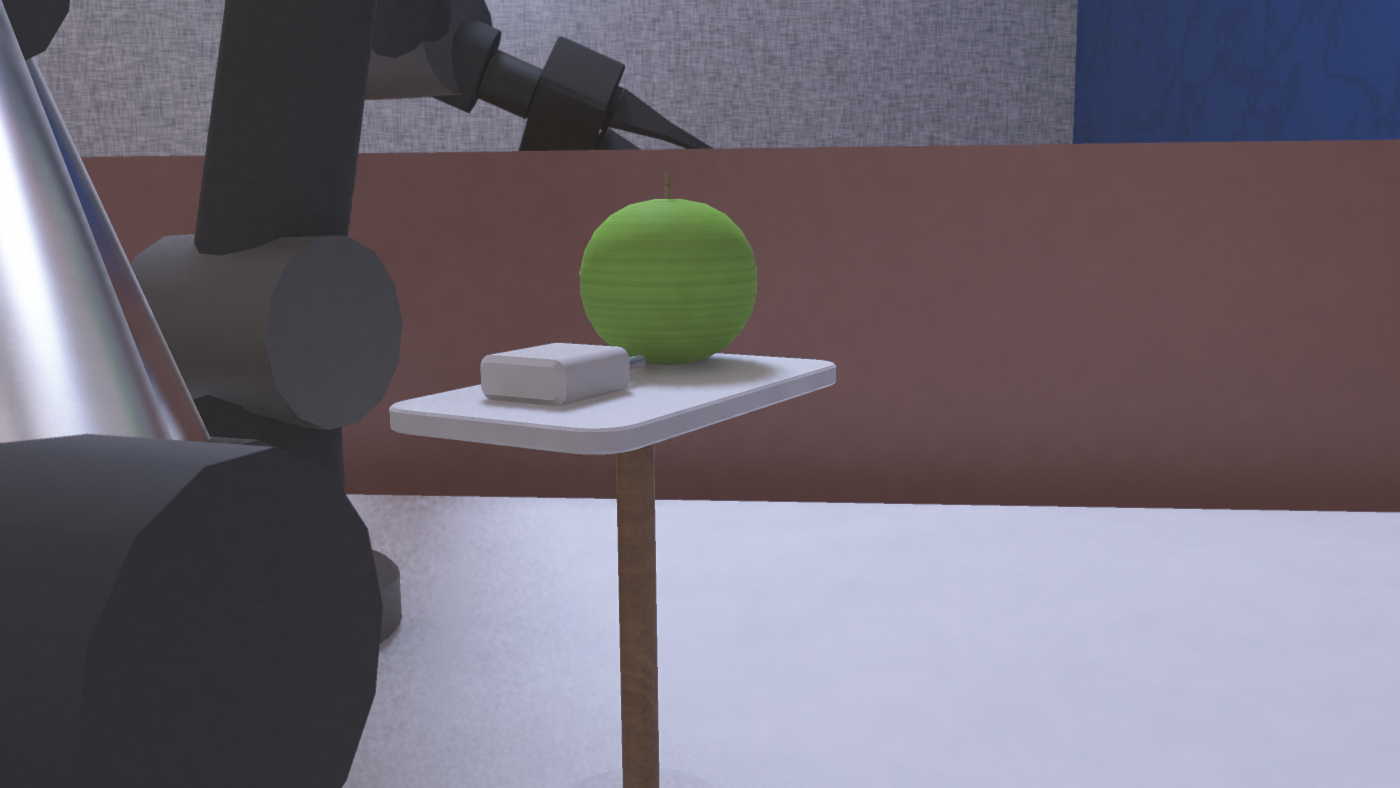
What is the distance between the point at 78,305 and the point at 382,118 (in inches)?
144.40

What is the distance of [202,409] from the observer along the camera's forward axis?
2.197ft

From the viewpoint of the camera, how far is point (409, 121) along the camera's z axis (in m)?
3.77

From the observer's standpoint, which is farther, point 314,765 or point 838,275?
point 838,275

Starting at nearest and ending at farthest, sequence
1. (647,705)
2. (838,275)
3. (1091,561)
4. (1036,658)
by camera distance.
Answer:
(647,705)
(1036,658)
(1091,561)
(838,275)

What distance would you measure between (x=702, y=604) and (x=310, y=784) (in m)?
0.54

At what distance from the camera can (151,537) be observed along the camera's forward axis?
0.646 feet

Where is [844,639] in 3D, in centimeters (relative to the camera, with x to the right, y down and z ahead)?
(7.9, 13.4, 70.3)

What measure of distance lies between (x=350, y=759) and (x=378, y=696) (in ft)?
1.31

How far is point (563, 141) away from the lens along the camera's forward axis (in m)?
1.13

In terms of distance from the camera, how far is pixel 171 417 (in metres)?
0.49

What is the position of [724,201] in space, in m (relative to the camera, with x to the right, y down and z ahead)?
(0.020, -0.159, 1.069)

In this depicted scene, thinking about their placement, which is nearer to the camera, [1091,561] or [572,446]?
[572,446]

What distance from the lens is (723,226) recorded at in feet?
1.65

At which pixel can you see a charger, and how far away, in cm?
(556, 373), 42.0 cm

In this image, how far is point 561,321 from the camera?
110.0 cm

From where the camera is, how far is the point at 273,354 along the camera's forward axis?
24.79 inches

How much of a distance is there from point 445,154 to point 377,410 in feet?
0.76
